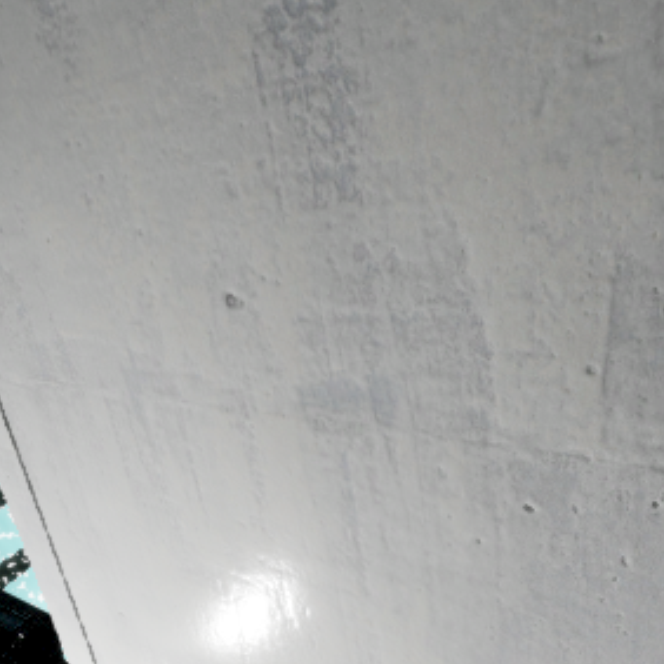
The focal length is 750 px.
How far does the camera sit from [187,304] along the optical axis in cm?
219

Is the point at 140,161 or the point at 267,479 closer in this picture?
the point at 140,161

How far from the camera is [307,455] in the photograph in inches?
85.3

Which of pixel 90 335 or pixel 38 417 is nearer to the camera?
pixel 90 335

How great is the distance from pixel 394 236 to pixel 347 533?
0.90 metres

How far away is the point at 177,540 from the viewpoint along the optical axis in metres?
2.68

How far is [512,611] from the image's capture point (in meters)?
2.00

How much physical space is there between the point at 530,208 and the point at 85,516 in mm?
2202

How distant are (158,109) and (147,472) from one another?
127cm

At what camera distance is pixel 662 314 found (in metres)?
1.56

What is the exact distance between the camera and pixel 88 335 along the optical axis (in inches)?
98.2

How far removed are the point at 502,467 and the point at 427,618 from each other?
59cm

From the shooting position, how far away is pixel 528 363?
1728 millimetres

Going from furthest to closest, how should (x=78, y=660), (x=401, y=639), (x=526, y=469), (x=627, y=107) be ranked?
(x=78, y=660) > (x=401, y=639) > (x=526, y=469) > (x=627, y=107)

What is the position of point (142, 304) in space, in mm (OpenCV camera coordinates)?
(-593, -82, 2290)

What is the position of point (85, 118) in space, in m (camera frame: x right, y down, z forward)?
(-0.70, -0.60, 2.12)

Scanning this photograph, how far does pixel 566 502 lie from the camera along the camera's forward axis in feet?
5.92

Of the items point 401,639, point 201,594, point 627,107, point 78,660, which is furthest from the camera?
point 78,660

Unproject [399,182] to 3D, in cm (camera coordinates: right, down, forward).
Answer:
(12, -31, 172)

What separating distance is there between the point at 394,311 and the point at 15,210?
1389 millimetres

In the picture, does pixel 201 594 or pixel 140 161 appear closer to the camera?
pixel 140 161

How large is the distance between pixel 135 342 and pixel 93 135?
2.10 ft

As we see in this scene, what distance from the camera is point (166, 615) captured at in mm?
2942
